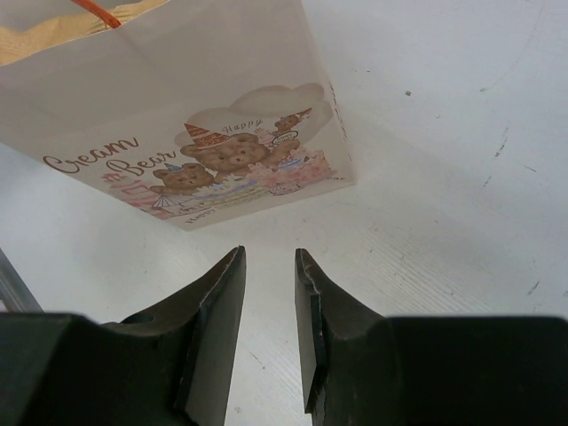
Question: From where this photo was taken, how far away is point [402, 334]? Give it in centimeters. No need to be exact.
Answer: ~3 cm

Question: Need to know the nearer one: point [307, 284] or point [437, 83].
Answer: point [307, 284]

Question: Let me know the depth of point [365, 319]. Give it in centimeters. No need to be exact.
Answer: ~8 cm

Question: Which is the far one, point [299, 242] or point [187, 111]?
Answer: point [299, 242]

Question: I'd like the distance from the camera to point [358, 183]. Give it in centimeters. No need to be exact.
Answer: ~37 cm

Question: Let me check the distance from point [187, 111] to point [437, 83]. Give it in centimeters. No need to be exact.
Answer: ~29 cm

